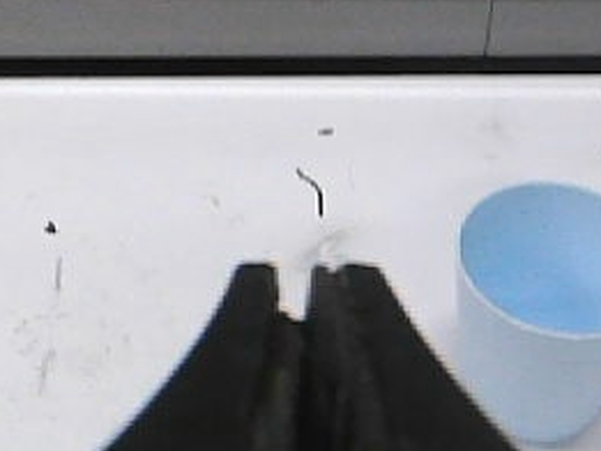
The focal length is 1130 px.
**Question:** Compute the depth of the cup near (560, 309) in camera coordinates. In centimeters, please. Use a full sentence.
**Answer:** The z-distance from the camera to the cup near (560, 309) is 48.3 cm.

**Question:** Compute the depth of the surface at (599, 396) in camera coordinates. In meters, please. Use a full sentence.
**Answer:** The surface at (599, 396) sits 0.440 m from the camera.

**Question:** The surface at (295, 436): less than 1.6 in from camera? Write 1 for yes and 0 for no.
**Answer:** 0

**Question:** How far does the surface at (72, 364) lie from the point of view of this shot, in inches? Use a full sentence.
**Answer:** The surface at (72, 364) is at a depth of 19.1 in.

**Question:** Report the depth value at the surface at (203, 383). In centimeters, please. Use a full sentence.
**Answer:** Seen from the camera, the surface at (203, 383) lies at a depth of 9.8 cm.

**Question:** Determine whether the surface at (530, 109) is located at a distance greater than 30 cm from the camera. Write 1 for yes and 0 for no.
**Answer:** 1

